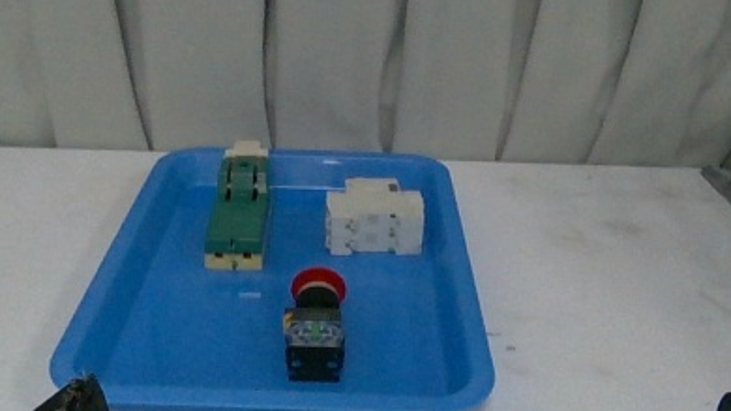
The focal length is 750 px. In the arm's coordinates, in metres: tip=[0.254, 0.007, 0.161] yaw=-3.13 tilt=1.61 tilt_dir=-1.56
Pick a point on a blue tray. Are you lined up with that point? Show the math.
Blue tray: at (173, 334)
Spot straight below the gripper: below the image
Gap right in the image: about -0.109 m
Gap up in the image: about 0.342 m
Image right, in the arm's axes = (cos(yaw), sin(yaw)) = (cos(-3.13), sin(-3.13)) = (-1.000, -0.012)
Image up, in the arm's axes = (-sin(yaw), cos(yaw)) = (0.012, -1.000)
Move = gap right * image right + gap up * image up = -0.109 * (-1.000, -0.012) + 0.342 * (0.012, -1.000) = (0.113, -0.341) m
Goal = tip + move = (0.254, 0.007) + (0.113, -0.341) = (0.367, -0.334) m
Length of the move = sqrt(0.113^2 + (-0.341)^2) = 0.359 m
Lined up (within 0.02 m)? 0.359 >= 0.02, so no
